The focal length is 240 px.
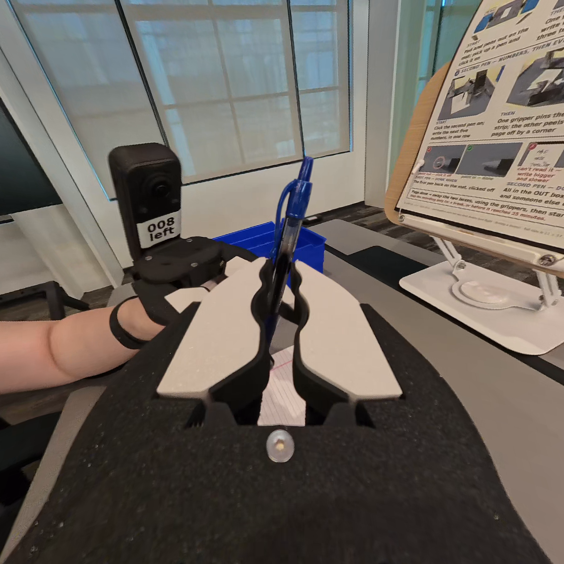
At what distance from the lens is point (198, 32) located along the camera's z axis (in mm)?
2196

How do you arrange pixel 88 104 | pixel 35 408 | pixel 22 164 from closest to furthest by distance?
pixel 22 164
pixel 35 408
pixel 88 104

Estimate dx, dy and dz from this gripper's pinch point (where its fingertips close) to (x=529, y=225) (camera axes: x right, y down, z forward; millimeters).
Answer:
(271, -52, 116)

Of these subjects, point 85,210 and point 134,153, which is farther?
point 85,210

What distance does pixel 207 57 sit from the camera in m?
2.293

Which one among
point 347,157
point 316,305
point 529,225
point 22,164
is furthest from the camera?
point 347,157

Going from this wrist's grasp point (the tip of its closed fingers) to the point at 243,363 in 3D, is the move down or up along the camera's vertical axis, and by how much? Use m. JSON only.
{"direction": "down", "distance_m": 0.034}

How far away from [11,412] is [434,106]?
213.9 centimetres

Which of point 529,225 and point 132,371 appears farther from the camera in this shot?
point 529,225

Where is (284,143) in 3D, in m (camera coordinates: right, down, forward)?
(0.034, -1.692, 2.890)

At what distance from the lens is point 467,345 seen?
1.084 feet

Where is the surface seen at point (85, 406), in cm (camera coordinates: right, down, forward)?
(-28.2, 17.9, 34.0)

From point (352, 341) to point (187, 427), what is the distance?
0.173ft

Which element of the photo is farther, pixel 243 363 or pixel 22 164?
pixel 22 164

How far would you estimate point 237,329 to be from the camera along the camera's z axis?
8.1 cm

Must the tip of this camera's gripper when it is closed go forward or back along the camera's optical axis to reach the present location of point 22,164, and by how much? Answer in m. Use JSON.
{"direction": "forward", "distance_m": 0.988}

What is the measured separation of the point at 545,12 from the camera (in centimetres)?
25.5

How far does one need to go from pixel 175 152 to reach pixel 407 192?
9.035ft

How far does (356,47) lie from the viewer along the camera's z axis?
270.4 centimetres

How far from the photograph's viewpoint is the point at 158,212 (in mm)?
191

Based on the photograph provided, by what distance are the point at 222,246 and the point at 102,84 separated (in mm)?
2934

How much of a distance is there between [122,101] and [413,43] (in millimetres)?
3110

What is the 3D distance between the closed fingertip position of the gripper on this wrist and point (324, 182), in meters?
3.411

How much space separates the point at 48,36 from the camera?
1.861 meters

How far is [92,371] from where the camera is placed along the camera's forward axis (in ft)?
1.108

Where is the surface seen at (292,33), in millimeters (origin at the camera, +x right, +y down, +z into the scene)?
(109, -2604, 2481)
